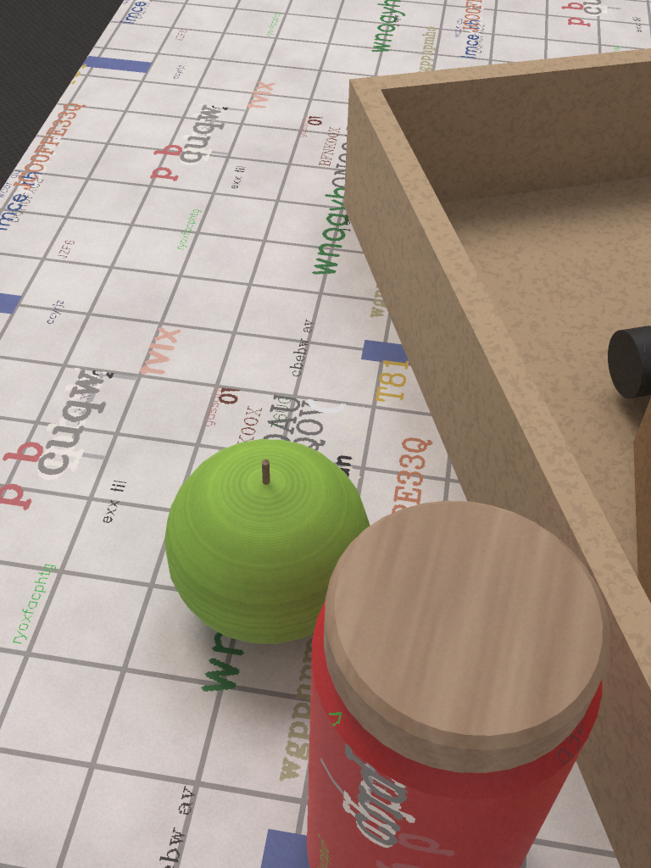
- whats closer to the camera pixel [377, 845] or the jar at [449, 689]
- The jar at [449, 689]
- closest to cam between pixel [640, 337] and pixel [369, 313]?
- Pixel [640, 337]
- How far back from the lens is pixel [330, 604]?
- 20.8 cm
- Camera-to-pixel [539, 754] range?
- 19.8 cm
